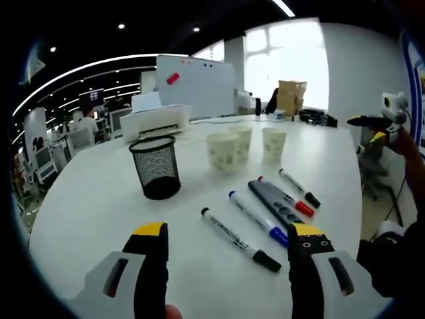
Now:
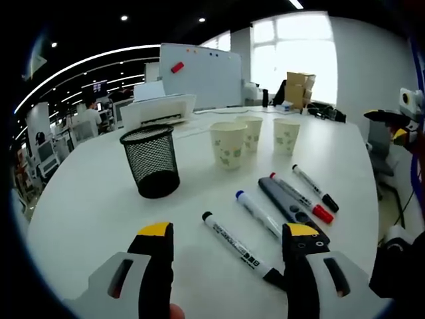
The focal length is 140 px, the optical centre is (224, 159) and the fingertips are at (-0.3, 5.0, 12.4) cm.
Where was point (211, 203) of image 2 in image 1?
[208, 202]
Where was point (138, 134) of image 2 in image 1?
[144, 144]
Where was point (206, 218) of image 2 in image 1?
[205, 212]
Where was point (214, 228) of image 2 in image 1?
[211, 220]
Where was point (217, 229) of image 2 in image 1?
[214, 221]
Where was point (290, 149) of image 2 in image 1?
[277, 155]
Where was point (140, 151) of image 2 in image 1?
[147, 159]
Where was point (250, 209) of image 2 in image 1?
[241, 205]
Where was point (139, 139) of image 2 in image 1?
[146, 149]
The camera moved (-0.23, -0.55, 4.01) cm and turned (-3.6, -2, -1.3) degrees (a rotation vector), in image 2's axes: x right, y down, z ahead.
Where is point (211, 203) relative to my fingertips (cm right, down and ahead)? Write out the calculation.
Match in image 1: (208, 202)
Lens distortion: small
With the camera's turn undone = (208, 202) rotated by (3.6, 2, 1.3) degrees = (212, 192)
Parallax in y = 192 - 203 = -11 px
Pixels from centre = 192 - 159 = 33 px
Depth = (focal length × move down - pixels from centre × move ahead) / parallax = (140 × (-0.55) - 33 × 4.01) / (-11) = (-77 - 132.33) / (-11) = -209.33 / (-11) = 19.0 cm
Right of the camera = (x - centre x) × depth / focal length = (211 - 224) × 19.0 / 140 = -1.8 cm
Down from the camera = (y - centre y) × depth / focal length = (203 - 159) × 19.0 / 140 = 6.0 cm
Offset = (right, down, depth) - fingertips = (-1.8, 6.0, 19.0) - (-0.3, 5.0, 12.4) = (-1.5, 1.0, 6.6) cm
Would closing now pinch that exact spot? no
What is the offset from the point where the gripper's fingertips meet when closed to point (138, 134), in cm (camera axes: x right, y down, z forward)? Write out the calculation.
Match in image 1: (144, 144)
Lens distortion: too large to triangulate
Estimated depth ≈ 20.2 cm
Right of the camera ≈ -14.6 cm
Down from the camera ≈ -4.3 cm
Offset = (right, down, depth) - fingertips = (-14.6, -4.3, 20.2) - (-0.3, 5.0, 12.4) = (-14.3, -9.3, 7.8) cm
Would closing now pinch that exact spot? no
